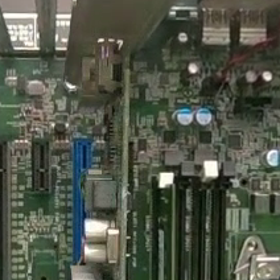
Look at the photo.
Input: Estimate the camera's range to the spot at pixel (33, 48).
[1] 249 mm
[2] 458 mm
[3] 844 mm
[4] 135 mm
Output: 1
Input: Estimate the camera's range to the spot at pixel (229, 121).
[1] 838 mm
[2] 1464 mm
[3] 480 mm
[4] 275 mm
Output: 4
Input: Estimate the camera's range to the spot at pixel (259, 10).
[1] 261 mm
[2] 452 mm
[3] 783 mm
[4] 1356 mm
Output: 1
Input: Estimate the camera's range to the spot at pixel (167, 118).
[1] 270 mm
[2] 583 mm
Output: 1
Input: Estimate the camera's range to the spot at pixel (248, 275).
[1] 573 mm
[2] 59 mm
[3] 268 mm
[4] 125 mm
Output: 3
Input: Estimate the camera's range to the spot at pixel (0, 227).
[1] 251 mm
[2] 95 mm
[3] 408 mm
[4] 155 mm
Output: 1
